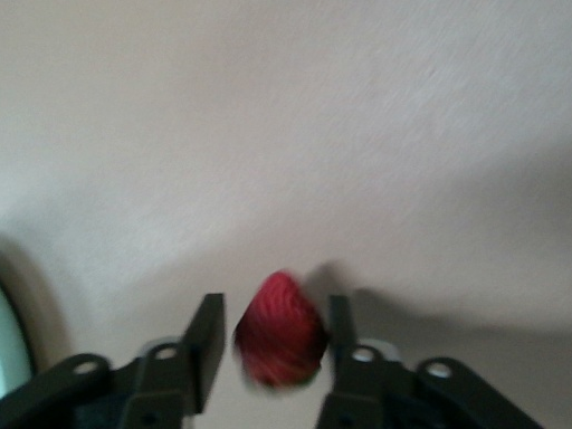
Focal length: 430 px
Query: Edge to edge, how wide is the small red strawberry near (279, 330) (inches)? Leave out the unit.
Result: 1.2
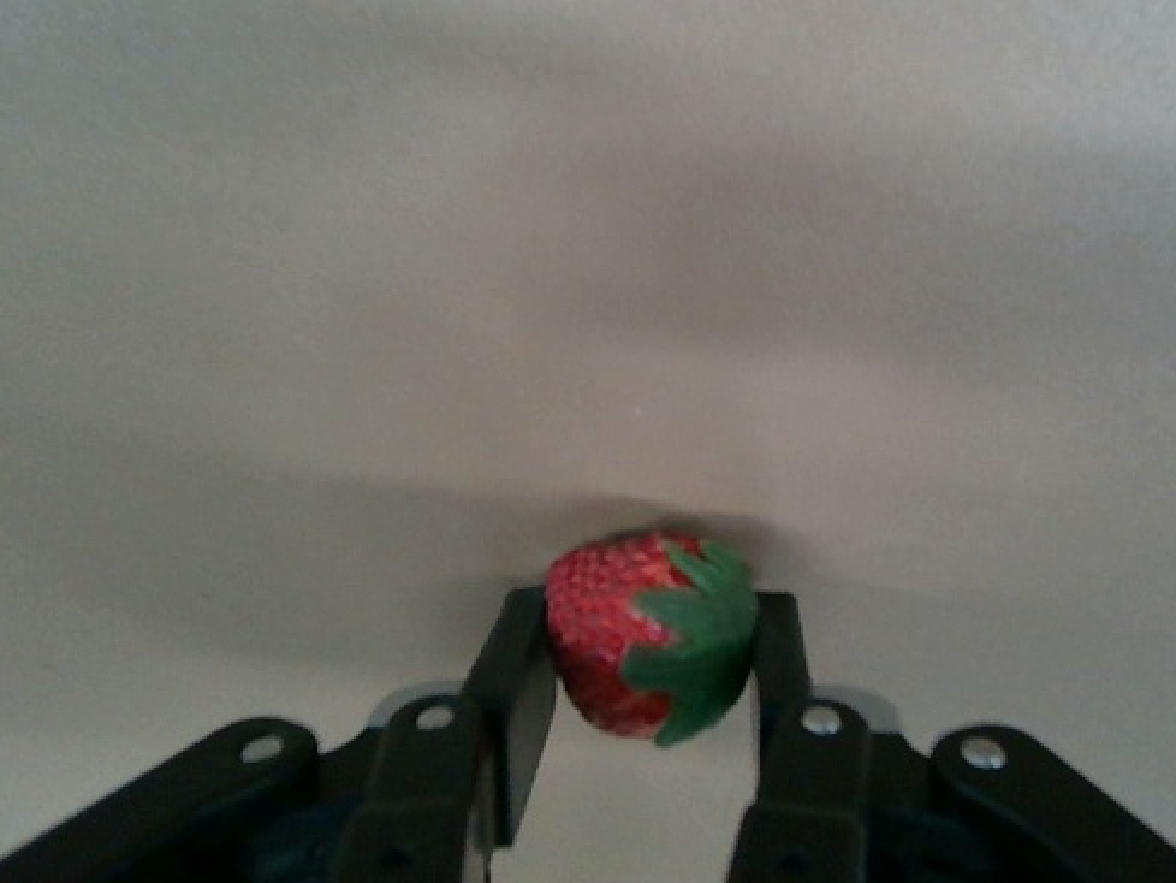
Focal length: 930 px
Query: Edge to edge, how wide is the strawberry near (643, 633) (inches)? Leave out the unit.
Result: 1.3
